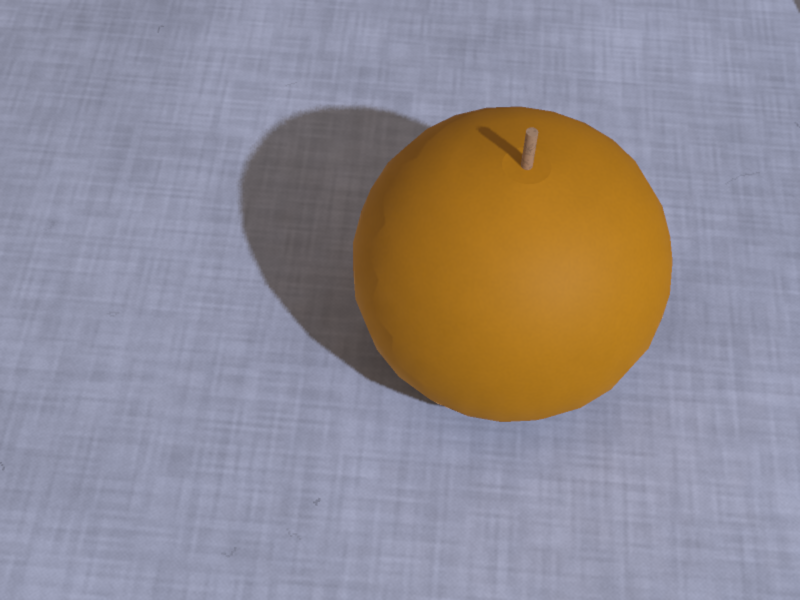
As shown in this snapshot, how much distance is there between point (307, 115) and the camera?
0.39 m

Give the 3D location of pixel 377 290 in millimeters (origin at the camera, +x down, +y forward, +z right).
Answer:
(-2, 295, -5)

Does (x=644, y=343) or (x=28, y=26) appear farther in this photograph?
(x=28, y=26)

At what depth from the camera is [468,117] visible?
0.993 feet

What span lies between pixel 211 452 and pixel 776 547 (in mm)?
132

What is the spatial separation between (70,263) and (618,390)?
0.469ft

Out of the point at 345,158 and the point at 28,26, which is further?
the point at 28,26

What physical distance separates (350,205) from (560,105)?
0.07 m

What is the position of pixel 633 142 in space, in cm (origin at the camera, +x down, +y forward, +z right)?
(-4.4, 38.4, 6.6)

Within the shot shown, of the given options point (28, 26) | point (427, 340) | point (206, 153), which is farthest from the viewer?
point (28, 26)

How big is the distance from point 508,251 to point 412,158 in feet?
0.11

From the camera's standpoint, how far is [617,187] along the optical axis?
290 millimetres

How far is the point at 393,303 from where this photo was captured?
0.29m

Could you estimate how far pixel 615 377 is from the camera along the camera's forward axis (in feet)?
0.98

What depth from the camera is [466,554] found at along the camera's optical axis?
307mm

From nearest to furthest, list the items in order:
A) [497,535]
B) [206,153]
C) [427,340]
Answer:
[427,340] < [497,535] < [206,153]

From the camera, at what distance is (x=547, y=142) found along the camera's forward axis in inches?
11.49

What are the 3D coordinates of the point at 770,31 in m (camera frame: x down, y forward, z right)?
(-0.081, 0.413, 0.112)

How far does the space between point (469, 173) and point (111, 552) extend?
11.6 centimetres

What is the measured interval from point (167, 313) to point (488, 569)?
0.10 m

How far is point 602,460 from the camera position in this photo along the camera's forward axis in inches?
12.69

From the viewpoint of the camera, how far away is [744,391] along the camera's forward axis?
335 millimetres

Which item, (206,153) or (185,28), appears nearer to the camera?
(206,153)
